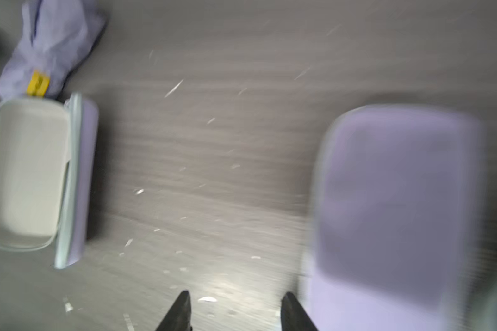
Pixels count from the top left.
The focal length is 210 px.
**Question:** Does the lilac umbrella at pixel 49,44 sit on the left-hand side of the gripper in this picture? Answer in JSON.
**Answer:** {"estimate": true}

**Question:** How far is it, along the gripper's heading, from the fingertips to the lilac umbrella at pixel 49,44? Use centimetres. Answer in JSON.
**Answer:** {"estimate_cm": 22.1}

